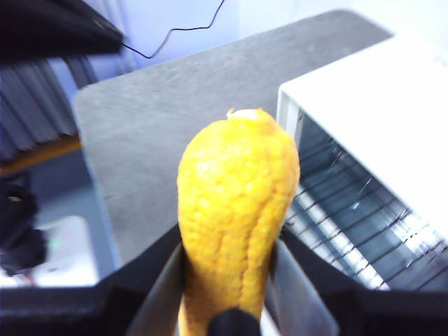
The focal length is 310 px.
Q: Say the depth of the grey table at 154,105. Give it in cm.
A: about 66.8 centimetres
Q: Depth order question: does the corn at 236,217 come after pixel 57,162 going away from the camera?
A: no
Q: How far away does pixel 144,123 sit from the point where this was shot (cm)?
A: about 63.4 centimetres
Q: What is the depth value of pixel 264,228 (cm)?
A: about 9.6 centimetres
Q: Depth to pixel 387,27, please. Give it in cm.
A: about 80.3 centimetres
Q: Along the viewing direction, how far away is pixel 212,306 (cm)?
A: about 10.7 centimetres
